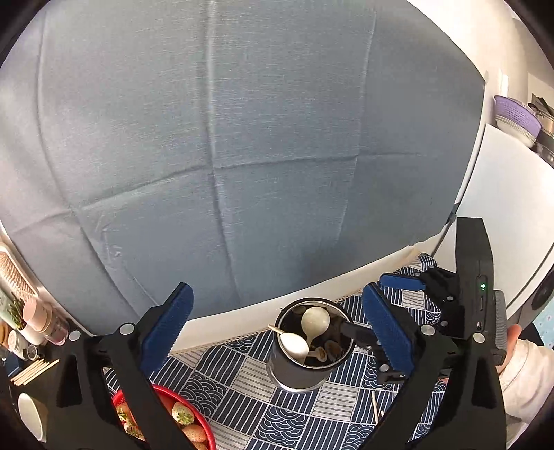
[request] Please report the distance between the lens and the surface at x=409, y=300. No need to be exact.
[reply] 43 cm
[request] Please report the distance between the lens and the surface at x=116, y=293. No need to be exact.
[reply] 27 cm
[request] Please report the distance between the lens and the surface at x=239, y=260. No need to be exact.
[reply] 32 cm
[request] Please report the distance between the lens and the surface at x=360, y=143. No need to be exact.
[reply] 28 cm
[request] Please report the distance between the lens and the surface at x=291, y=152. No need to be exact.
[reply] 25 cm
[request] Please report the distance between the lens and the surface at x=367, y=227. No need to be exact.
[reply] 41 cm
